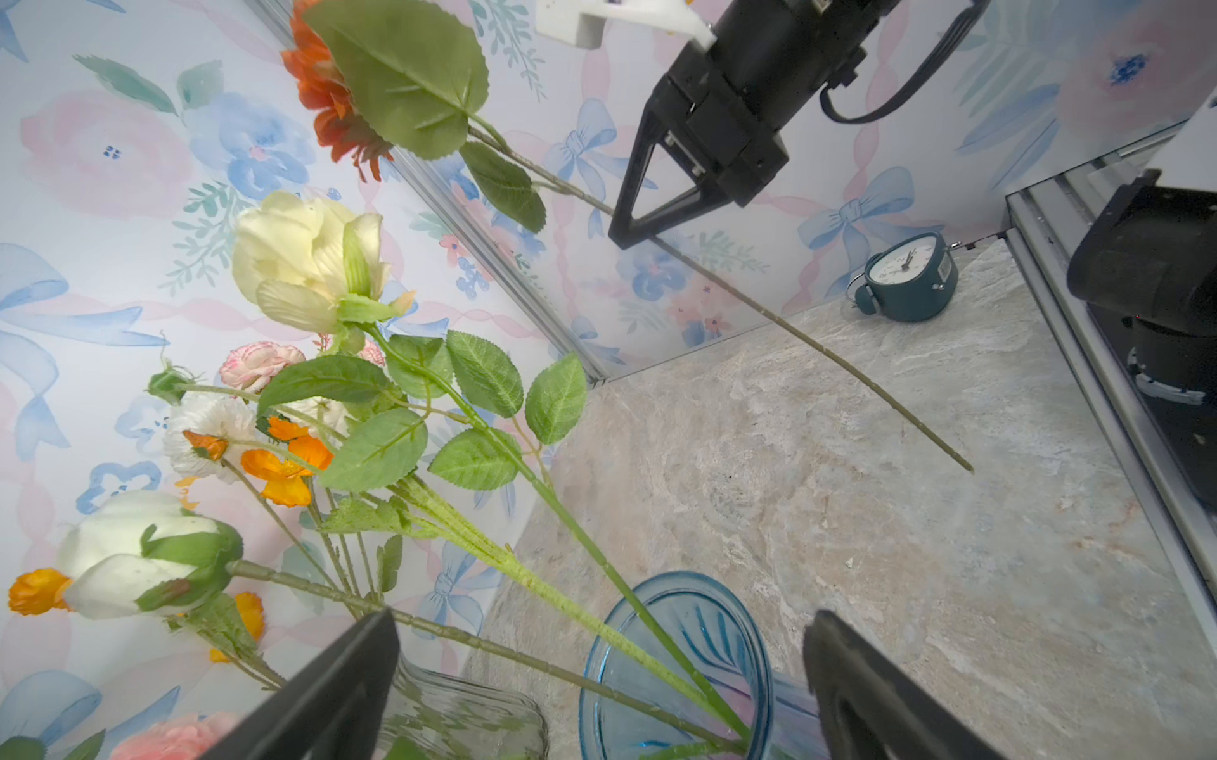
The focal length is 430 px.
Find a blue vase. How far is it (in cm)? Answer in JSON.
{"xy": [691, 603], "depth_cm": 22.4}
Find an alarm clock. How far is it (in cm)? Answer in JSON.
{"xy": [910, 275], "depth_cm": 47.8}
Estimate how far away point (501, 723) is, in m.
0.443
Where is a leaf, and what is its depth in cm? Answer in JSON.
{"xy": [407, 54], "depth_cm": 18.4}
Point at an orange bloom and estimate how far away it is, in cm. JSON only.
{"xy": [344, 133], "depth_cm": 21.9}
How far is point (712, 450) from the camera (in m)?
0.573
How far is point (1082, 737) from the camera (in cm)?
24.7
